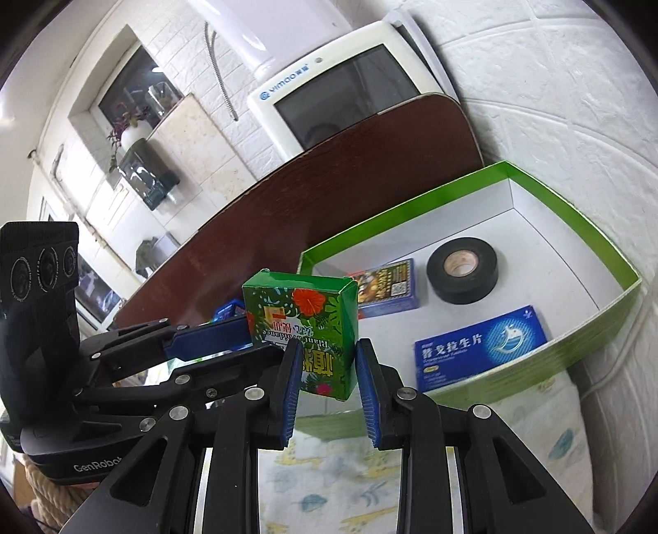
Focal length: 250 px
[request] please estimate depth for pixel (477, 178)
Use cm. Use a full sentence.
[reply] Seen from the camera, pixel (477, 178) lies at a depth of 23.2 centimeters.
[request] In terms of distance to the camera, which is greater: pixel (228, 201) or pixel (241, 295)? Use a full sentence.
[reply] Of pixel (228, 201) and pixel (241, 295), the more remote from the camera is pixel (228, 201).
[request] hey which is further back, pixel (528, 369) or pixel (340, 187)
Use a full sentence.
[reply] Of pixel (528, 369) and pixel (340, 187), the one with the larger depth is pixel (340, 187).
